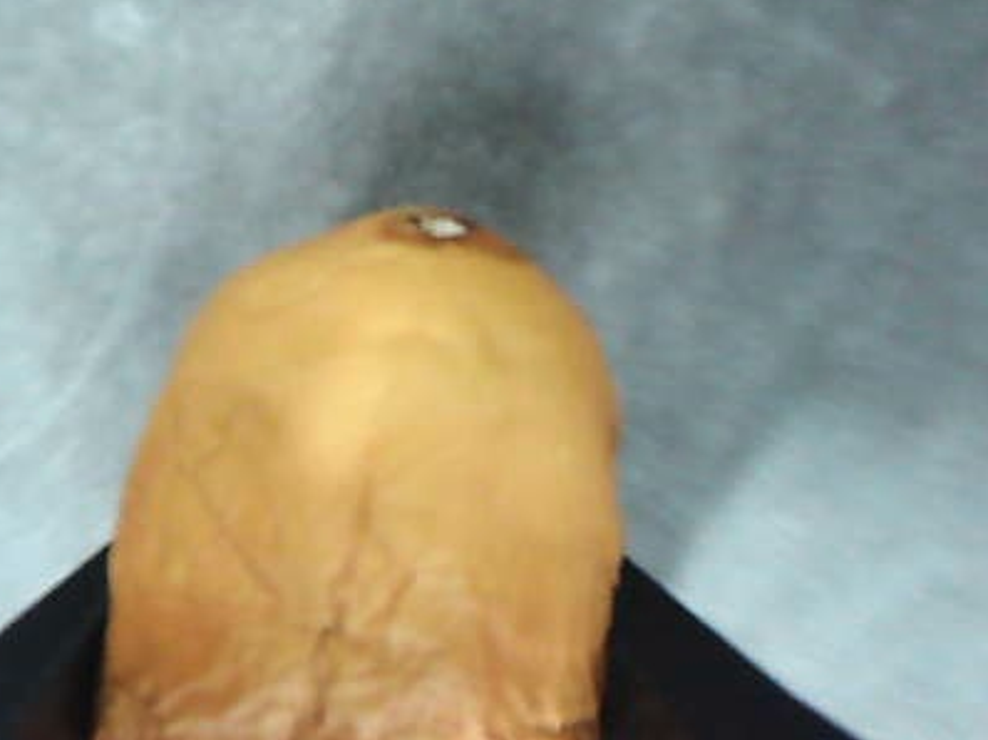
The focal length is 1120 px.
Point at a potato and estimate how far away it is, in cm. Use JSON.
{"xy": [356, 557], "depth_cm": 8.2}
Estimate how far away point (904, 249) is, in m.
0.134
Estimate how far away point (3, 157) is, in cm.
14.9
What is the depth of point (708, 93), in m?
0.131
